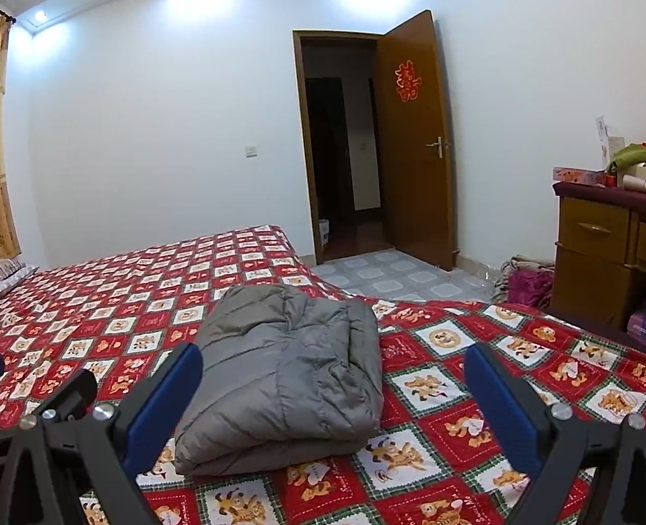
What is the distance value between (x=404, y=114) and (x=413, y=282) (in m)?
1.463

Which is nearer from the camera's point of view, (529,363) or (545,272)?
(529,363)

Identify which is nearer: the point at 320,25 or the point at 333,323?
the point at 333,323

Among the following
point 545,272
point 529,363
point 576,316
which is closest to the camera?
point 529,363

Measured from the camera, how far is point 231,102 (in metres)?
2.154

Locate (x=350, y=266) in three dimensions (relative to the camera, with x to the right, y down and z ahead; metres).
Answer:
(0.236, 0.035, 2.698)

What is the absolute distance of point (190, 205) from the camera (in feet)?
7.234

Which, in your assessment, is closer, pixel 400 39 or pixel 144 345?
pixel 144 345

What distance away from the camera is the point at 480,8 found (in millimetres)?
1364

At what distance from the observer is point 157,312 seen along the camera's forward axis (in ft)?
2.221

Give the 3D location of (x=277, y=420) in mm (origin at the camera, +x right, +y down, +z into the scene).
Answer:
(-41, 144, 261)

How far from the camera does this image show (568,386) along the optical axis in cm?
28.7

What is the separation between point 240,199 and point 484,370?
7.920 ft

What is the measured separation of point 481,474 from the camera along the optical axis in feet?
0.712

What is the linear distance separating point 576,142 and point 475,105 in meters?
0.841

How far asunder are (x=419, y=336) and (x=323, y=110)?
3.061m

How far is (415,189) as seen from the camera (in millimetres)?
2622

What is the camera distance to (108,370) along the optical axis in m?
0.446

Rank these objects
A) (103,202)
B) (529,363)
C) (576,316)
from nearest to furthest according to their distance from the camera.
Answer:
(529,363) → (576,316) → (103,202)

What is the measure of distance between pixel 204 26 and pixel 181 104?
0.718m

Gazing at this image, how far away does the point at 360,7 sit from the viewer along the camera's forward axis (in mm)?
2305

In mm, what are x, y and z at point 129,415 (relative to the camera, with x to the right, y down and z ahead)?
(-54, 43, 69)

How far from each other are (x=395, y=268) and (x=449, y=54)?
5.823ft
